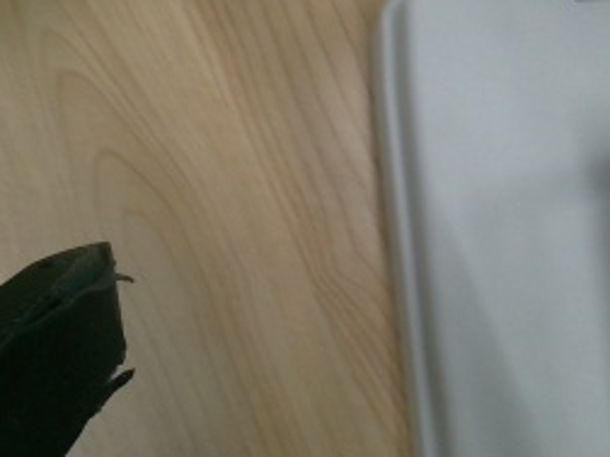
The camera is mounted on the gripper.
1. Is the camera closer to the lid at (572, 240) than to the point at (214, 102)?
Yes
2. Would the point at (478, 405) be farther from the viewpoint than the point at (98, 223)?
No
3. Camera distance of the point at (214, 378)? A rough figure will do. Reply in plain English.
Maybe 18 cm.
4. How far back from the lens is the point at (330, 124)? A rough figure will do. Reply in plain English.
Close to 18 cm.
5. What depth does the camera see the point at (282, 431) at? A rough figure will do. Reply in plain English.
The camera is 17 cm from the point at (282, 431).
